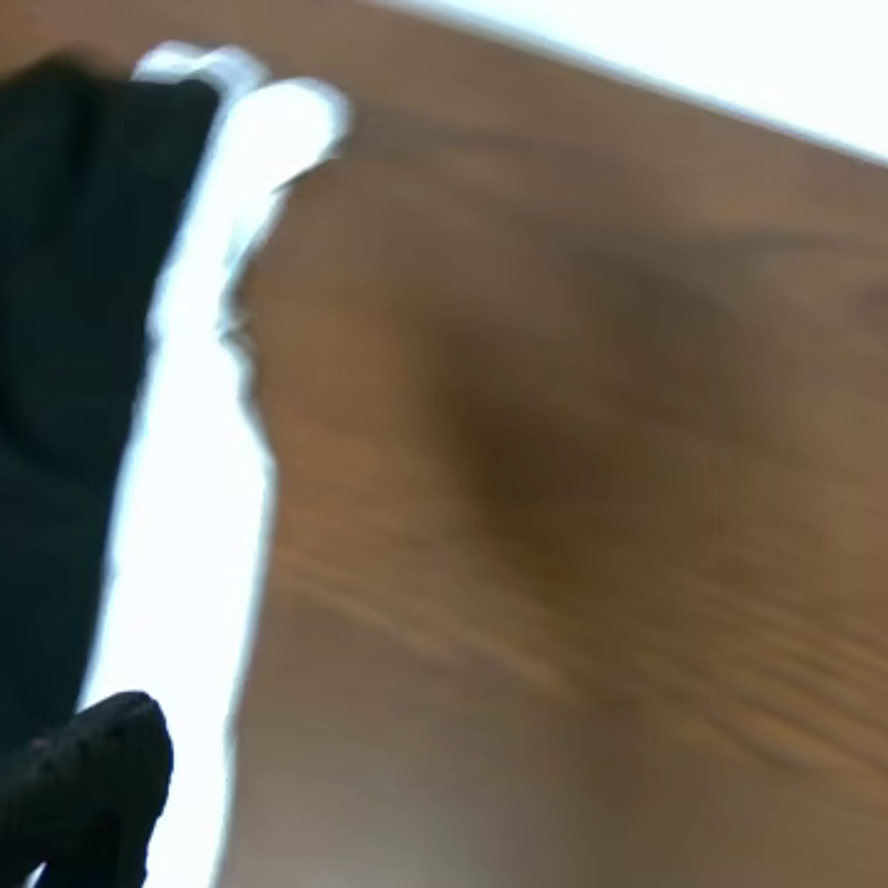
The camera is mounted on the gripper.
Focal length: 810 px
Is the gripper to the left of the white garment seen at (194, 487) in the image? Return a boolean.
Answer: False
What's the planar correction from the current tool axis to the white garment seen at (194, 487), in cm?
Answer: Left 15.9 centimetres, down 10.2 centimetres.
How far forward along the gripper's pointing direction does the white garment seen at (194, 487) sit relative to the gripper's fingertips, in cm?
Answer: Approx. 24.4 centimetres.
